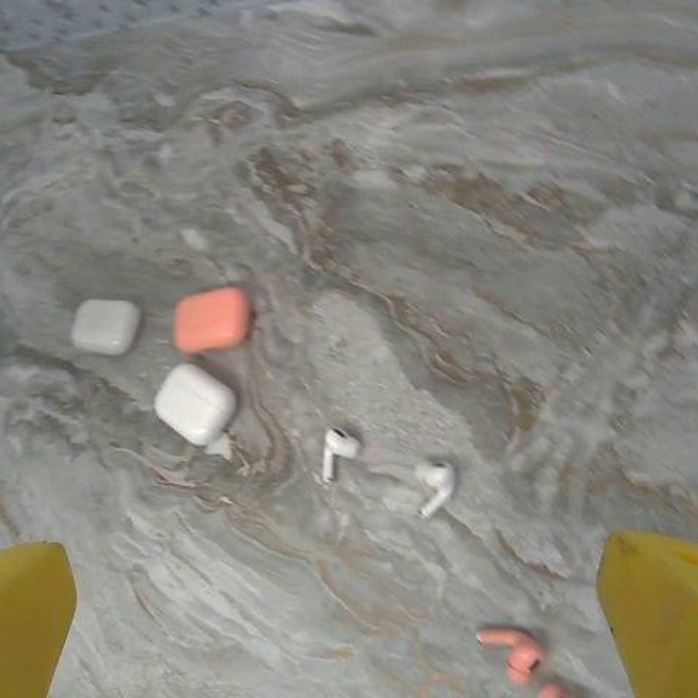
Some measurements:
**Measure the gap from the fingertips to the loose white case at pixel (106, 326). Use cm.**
around 39.6 cm

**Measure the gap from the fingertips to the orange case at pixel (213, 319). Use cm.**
around 32.6 cm

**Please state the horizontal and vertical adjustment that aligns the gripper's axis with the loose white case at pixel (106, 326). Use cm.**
left: 17.4 cm and down: 10.1 cm

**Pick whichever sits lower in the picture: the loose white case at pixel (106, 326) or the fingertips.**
the fingertips

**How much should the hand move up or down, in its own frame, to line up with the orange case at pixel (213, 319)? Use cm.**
down: 8.1 cm

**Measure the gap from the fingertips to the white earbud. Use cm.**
around 25.0 cm

